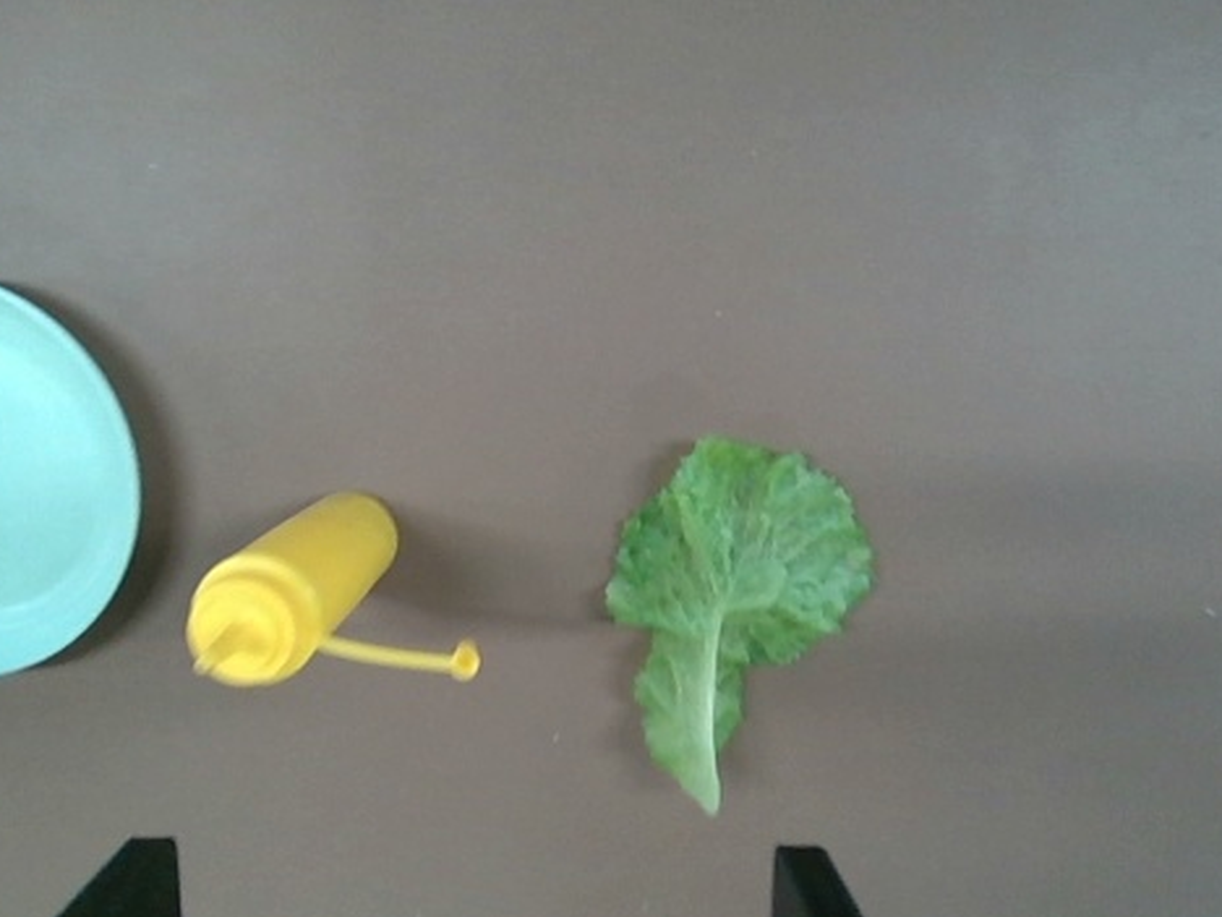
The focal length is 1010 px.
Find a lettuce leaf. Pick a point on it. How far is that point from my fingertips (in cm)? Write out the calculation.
Where the fingertips would meet: at (485, 869), depth ~ 16.4 cm
Lettuce leaf: at (735, 576), depth ~ 47.0 cm
Ahead = object depth - fingertip depth = 47.0 - 16.4 = 30.6 cm
Right of the fingertips ~ 9.6 cm
Down from the fingertips ~ -2.5 cm
Distance = sqrt(ahead**2 + right**2 + down**2) = sqrt(30.6**2 + 9.6**2 + (-2.5)**2) = 32.2 cm
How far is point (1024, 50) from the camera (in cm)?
43.9
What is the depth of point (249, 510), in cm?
50.0
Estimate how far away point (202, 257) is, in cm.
47.7
